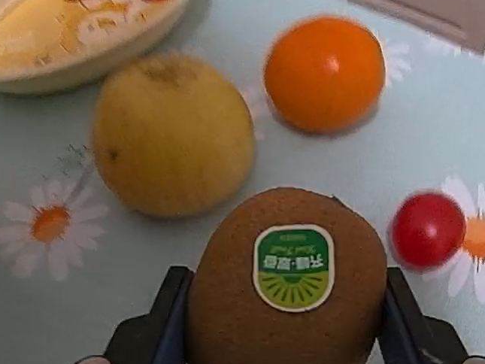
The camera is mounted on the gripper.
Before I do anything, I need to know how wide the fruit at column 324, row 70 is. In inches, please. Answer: 2.3 inches
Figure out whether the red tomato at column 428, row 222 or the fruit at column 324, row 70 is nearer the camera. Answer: The red tomato
